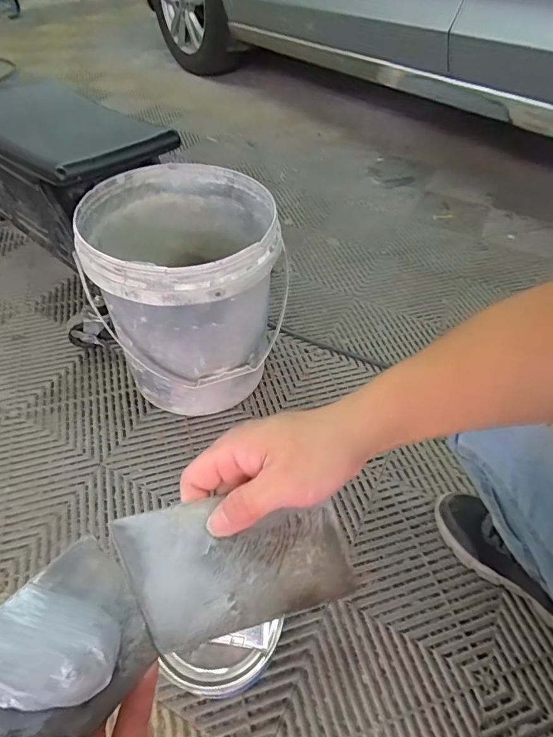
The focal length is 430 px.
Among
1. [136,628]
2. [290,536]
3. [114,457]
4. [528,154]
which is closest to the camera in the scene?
[136,628]

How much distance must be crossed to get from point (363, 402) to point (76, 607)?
0.19 metres

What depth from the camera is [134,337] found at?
0.64m

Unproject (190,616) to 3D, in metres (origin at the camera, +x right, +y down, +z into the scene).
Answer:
(-0.046, 0.133, 0.233)

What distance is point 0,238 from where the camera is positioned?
42.37 inches

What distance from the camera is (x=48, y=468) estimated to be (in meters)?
0.69

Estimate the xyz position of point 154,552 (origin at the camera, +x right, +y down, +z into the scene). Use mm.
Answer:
(-70, 105, 249)

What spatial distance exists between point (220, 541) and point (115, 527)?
62 mm

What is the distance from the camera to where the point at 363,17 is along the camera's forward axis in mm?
1155

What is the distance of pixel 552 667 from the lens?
53.6 cm

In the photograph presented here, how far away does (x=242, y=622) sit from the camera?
0.23 metres

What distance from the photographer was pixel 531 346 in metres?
0.28

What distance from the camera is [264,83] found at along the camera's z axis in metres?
2.00

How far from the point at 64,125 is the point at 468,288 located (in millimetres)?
909

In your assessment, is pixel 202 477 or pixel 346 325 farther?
pixel 346 325

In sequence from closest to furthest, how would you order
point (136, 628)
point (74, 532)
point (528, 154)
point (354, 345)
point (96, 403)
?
point (136, 628), point (74, 532), point (96, 403), point (354, 345), point (528, 154)

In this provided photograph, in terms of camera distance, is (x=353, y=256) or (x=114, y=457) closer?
(x=114, y=457)

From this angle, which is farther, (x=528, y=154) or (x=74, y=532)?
(x=528, y=154)

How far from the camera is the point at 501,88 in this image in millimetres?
1031

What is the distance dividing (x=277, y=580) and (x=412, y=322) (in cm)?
79.1

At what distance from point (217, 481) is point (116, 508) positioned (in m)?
0.47

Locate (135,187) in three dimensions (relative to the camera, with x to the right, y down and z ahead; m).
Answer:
(-0.225, -0.289, 0.693)

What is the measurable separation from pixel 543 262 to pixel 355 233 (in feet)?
1.58
